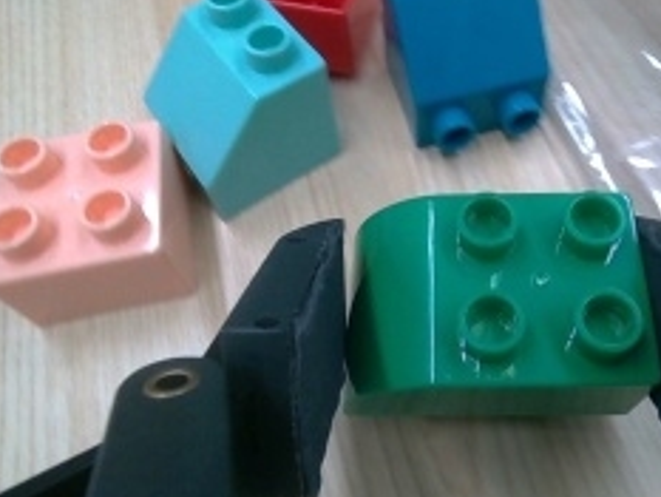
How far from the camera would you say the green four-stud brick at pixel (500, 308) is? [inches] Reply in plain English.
Estimated at 3.0 in.
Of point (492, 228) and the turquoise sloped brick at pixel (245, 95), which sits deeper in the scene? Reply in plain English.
The farther one is the turquoise sloped brick at pixel (245, 95).
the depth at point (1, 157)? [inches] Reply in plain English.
It's about 5.0 in away.
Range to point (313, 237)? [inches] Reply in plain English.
It's roughly 3.7 in from the lens.
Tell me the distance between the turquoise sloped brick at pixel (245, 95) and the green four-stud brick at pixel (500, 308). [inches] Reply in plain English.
Approximately 2.7 in.
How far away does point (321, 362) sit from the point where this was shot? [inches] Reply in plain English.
Roughly 3.2 in.
